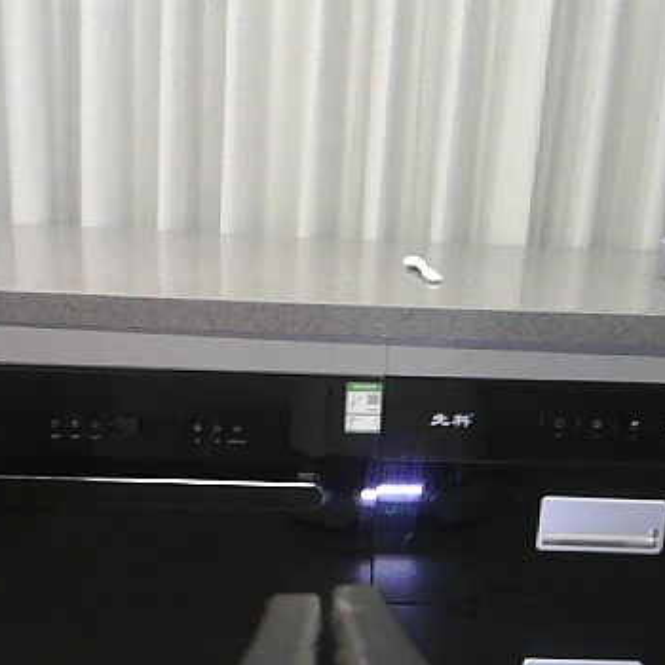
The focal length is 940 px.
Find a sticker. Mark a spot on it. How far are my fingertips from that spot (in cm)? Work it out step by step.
Where the fingertips would meet: pixel (322, 651), depth: about 12.0 cm
Sticker: pixel (363, 394), depth: about 115.8 cm
Forward = object depth - fingertip depth = 115.8 - 12.0 = 103.8 cm
Right of the fingertips: about 5.3 cm
Down from the fingertips: about -5.6 cm
Total distance = sqrt(forward^2 + right^2 + down^2) = sqrt(103.8^2 + 5.3^2 + (-5.6)^2) = 104.1 cm
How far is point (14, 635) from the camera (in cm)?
124.2
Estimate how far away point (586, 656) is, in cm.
127.9
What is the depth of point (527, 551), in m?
1.229
